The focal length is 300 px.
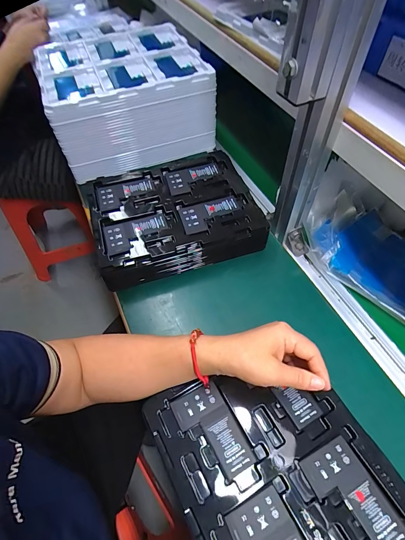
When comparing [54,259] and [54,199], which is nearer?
[54,199]

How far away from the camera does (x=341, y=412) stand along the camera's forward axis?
14.18 inches

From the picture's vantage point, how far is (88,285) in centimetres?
137.7

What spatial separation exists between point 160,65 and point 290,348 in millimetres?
642

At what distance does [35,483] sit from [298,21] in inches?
18.87

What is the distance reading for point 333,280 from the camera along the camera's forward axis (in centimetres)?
49.2

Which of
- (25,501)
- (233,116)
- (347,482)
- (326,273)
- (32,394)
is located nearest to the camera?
(25,501)

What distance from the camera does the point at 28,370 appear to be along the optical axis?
0.954 ft

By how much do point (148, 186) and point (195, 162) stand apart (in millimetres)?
104

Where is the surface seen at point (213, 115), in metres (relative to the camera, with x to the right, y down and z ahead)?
(0.023, -0.325, 0.626)

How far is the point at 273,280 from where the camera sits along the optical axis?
1.626 feet

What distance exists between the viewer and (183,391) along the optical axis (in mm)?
379

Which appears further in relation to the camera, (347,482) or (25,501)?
(347,482)

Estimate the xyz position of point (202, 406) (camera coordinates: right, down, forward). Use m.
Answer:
(0.000, 0.170, 0.371)

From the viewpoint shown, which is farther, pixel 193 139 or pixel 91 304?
pixel 91 304

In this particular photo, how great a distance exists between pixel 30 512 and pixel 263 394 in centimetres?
25.7

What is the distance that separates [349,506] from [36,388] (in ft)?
1.136

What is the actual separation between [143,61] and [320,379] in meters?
0.677

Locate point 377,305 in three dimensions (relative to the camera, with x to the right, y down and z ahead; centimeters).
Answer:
(26.8, 5.5, 45.6)

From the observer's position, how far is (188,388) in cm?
38.0

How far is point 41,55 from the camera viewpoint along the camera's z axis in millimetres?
664

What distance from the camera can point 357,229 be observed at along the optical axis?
50.9 cm

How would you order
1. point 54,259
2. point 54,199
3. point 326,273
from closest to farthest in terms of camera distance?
point 326,273 < point 54,199 < point 54,259
